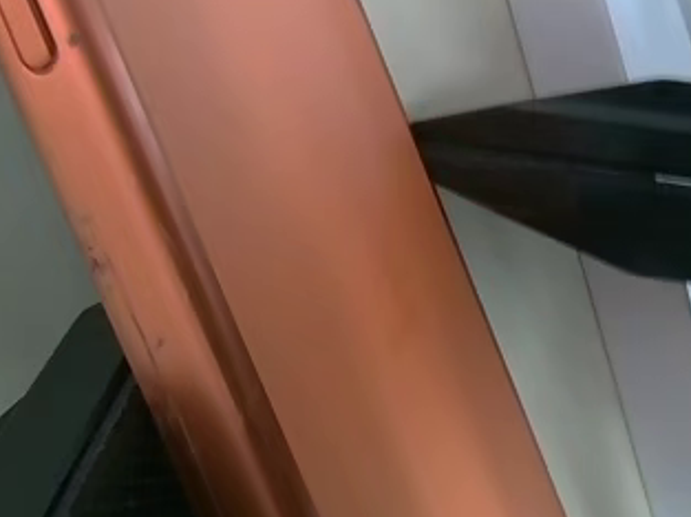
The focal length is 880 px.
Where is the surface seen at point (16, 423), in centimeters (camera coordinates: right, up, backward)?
(-2.4, -1.2, -6.8)

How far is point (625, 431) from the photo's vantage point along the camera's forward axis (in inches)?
6.58

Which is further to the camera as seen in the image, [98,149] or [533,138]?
[533,138]

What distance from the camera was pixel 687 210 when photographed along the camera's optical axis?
124 mm

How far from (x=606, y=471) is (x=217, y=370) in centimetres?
11.8

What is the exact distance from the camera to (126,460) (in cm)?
6.7

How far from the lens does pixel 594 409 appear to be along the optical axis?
163mm

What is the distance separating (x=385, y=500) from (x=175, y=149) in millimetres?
36

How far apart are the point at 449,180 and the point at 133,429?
0.076 metres

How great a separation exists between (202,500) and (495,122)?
0.259 feet

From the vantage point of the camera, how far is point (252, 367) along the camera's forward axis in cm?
6.6

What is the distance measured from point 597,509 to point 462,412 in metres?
0.062

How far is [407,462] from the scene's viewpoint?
0.292ft

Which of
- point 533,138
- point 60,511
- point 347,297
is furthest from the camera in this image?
point 533,138

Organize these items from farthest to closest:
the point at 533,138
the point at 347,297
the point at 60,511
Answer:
the point at 533,138 → the point at 347,297 → the point at 60,511

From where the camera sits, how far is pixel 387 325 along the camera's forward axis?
0.098 metres

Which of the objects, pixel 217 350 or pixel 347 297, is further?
pixel 347 297

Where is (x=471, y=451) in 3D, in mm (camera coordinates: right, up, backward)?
(16, -24, -110)

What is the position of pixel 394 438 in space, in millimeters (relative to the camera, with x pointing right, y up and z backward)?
(5, -18, -88)

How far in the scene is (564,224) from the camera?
0.128 metres

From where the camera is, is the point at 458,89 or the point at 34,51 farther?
the point at 458,89

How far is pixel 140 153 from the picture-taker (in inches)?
2.49
